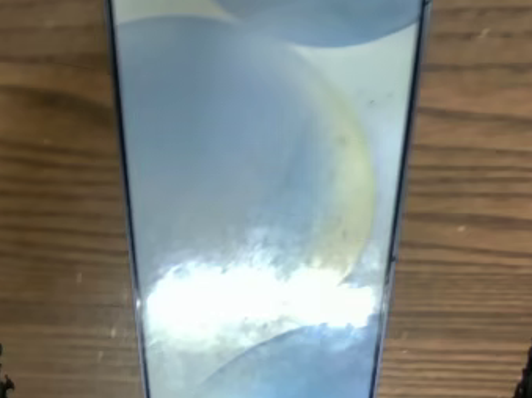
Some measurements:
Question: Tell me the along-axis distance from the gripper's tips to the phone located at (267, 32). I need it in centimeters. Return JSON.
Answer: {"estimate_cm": 5.5}

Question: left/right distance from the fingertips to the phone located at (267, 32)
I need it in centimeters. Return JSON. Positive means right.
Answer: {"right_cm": 0.6}

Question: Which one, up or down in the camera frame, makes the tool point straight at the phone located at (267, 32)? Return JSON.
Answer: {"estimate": "up"}

